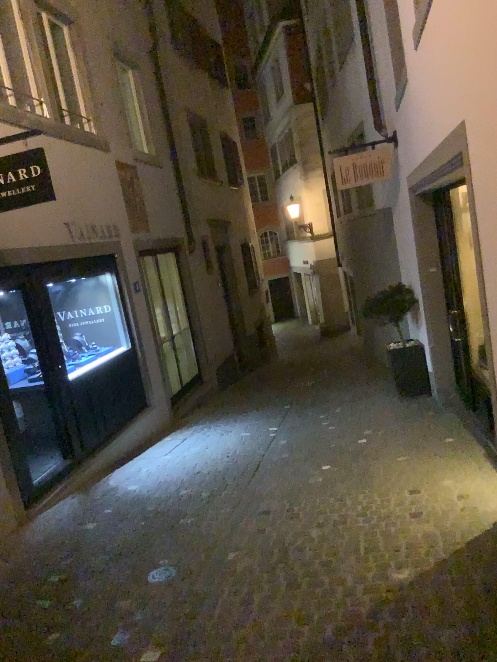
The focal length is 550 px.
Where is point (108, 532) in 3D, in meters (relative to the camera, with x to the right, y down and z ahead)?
(-1.01, 1.53, 4.03)

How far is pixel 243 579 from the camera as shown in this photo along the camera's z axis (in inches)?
122

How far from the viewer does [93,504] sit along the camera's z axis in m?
4.69

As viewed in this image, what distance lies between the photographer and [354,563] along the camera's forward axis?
9.98 feet

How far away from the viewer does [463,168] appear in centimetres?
300

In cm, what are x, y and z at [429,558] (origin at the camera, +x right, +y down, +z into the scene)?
(97, 125, 294)

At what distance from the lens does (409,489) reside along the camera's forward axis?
396cm

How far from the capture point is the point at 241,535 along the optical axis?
3.72 metres

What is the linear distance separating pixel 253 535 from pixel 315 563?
661 mm

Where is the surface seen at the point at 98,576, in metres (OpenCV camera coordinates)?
(-0.91, 1.55, 3.38)

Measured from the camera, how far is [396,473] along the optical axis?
4.30 metres

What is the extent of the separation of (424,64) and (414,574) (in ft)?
9.95

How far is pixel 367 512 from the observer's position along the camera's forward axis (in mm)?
3717

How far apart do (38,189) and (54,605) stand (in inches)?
111

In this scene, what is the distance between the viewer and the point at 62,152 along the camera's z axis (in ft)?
14.3
